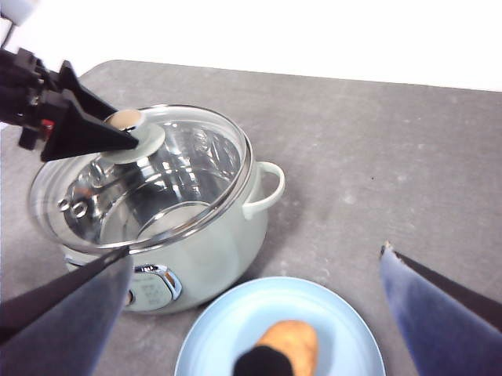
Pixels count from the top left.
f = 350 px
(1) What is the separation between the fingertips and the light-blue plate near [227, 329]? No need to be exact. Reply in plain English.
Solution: The Euclidean distance from the gripper fingertips to the light-blue plate near [227, 329] is 29 centimetres.
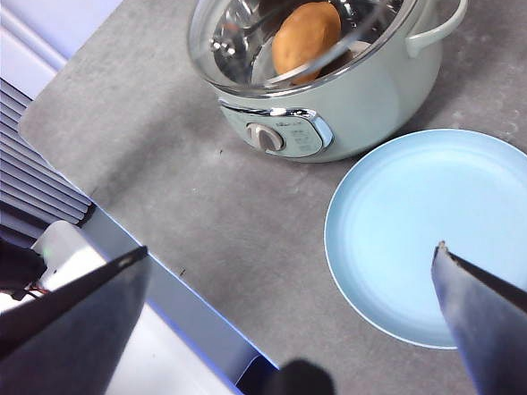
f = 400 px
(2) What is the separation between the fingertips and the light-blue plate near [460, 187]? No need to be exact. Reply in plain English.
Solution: The Euclidean distance from the gripper fingertips to the light-blue plate near [460, 187] is 29 centimetres.
